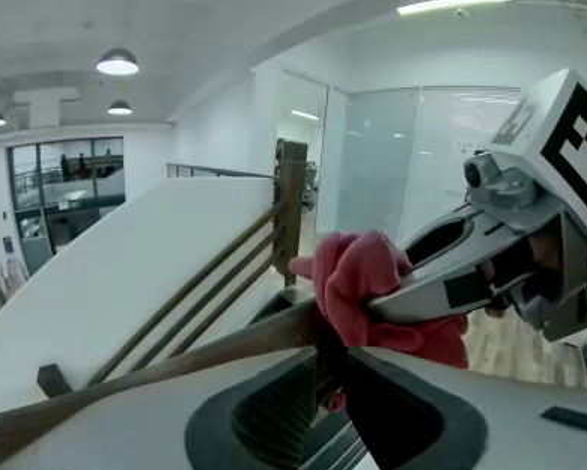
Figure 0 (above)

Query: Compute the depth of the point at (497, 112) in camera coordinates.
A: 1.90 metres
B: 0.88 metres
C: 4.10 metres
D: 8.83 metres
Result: A
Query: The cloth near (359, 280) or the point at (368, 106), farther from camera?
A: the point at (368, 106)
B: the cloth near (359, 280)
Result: A
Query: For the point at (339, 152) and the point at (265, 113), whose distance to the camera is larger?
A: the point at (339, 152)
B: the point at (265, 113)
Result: A
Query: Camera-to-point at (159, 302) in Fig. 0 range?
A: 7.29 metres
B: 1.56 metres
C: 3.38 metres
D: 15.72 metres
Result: B
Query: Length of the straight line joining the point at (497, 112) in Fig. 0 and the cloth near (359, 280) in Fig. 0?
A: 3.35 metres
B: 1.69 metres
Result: A
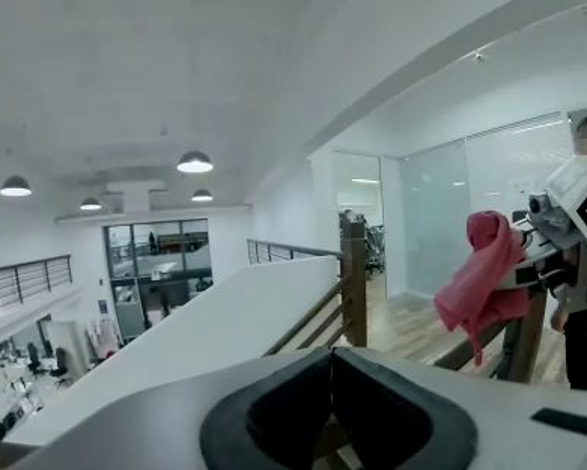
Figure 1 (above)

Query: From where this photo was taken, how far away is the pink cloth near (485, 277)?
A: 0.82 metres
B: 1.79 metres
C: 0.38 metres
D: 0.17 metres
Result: D
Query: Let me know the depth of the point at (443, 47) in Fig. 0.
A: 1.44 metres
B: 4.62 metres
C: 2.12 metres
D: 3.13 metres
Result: C
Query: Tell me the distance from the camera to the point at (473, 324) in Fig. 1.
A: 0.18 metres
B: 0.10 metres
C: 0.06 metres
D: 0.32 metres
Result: A
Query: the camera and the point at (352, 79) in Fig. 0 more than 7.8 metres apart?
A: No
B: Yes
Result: A
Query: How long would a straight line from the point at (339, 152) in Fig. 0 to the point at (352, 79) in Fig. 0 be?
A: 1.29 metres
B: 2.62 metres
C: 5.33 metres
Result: A
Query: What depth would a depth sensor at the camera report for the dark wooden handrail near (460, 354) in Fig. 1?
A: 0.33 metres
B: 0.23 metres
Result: A
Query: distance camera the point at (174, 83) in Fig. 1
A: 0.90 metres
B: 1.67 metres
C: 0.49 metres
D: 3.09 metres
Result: D
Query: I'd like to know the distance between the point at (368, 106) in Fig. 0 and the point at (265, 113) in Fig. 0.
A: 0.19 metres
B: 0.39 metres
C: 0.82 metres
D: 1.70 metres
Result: D
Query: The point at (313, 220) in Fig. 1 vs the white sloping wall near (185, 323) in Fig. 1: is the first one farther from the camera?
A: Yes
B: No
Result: A
